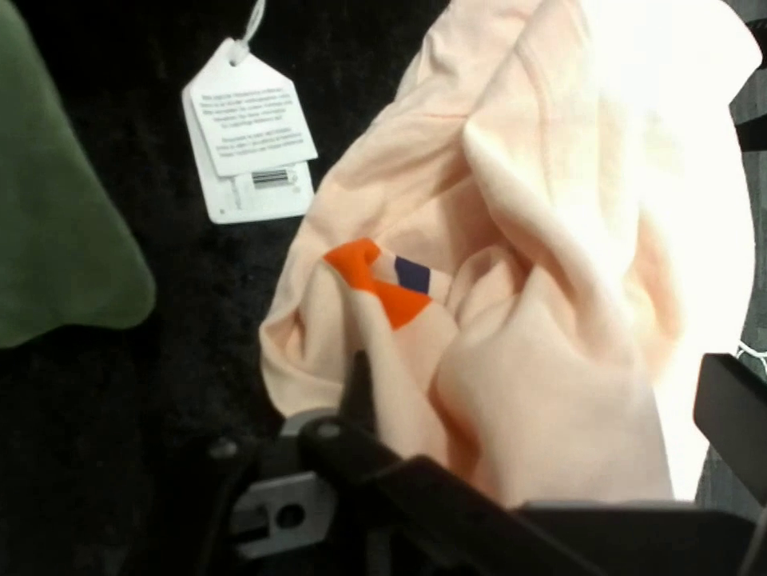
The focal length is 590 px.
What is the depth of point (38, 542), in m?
0.140
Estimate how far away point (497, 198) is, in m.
0.156
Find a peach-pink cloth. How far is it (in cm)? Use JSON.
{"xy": [522, 253], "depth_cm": 16.0}
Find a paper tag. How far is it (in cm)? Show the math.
Position in the image: (246, 102)
Edges: (224, 40), (268, 167)
Size in the image = √((268 - 224)² + (167 - 40)²) = 134 px
Physical size ≈ 4.0 cm
Distance = focal length × physical size / size in the image = 590 × 4.0 / 134 = 17.6 cm
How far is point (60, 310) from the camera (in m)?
0.135
